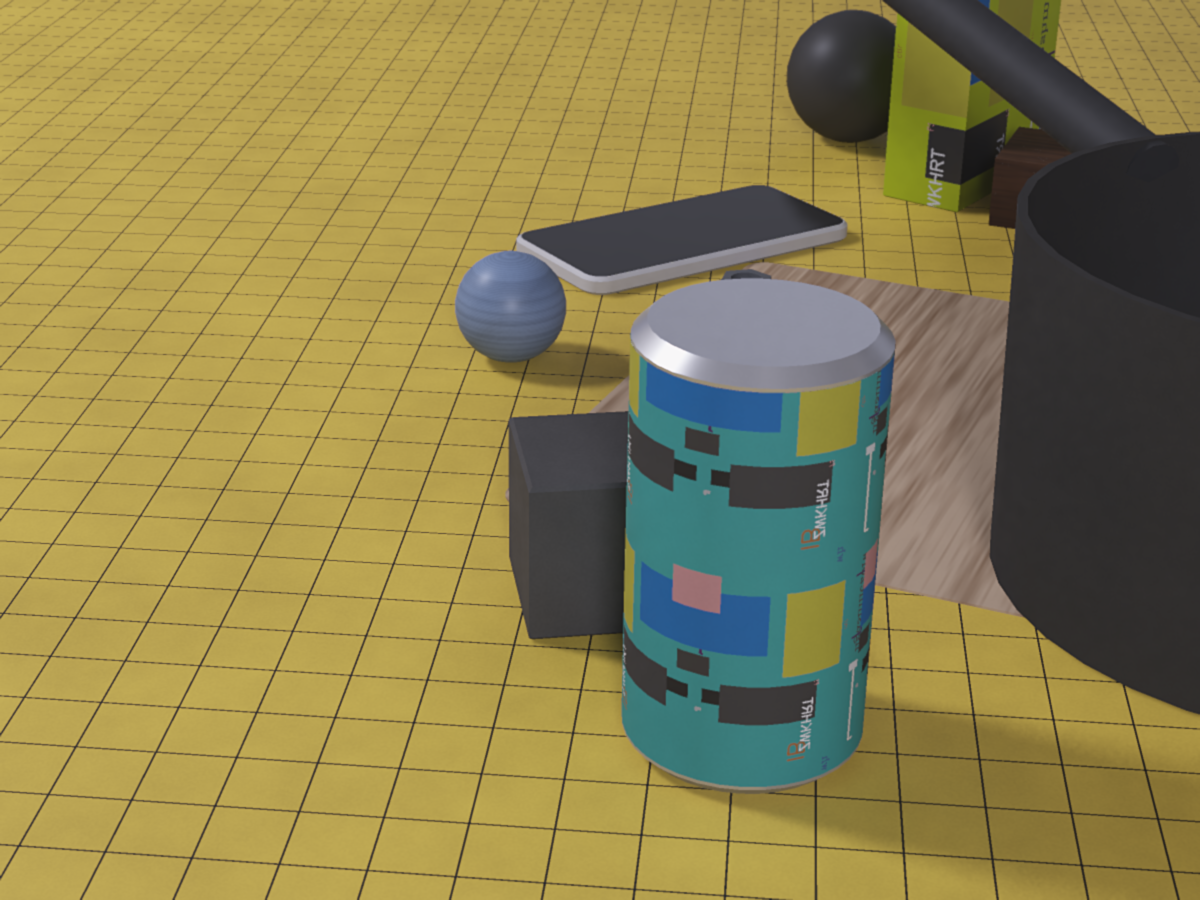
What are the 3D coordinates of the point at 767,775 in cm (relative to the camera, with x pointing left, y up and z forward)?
(-4.3, -8.4, 52.9)

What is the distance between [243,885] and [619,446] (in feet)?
0.59

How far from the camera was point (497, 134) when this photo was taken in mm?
1059

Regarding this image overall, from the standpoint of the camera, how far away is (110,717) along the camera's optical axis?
564 millimetres

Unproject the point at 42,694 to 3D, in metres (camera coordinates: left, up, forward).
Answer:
(0.156, -0.069, 0.574)

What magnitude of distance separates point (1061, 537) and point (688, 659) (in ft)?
0.44

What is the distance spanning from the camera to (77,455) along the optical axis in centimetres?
71.1

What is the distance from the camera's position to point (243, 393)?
761 millimetres

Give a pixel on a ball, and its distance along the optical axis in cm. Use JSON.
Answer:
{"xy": [844, 75], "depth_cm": 101.3}

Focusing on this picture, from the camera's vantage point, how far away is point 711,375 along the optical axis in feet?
1.59

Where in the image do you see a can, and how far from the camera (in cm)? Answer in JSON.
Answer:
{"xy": [752, 530], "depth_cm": 49.8}

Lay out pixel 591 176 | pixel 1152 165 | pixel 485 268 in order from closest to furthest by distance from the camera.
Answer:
pixel 1152 165 → pixel 485 268 → pixel 591 176

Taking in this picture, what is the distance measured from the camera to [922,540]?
0.66 m

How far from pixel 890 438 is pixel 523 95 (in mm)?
460

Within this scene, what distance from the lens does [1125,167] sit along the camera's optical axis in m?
0.67

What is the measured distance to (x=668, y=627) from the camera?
51.9 centimetres

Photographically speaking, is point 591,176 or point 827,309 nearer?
point 827,309

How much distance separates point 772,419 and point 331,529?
0.22m

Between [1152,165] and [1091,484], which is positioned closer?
[1091,484]
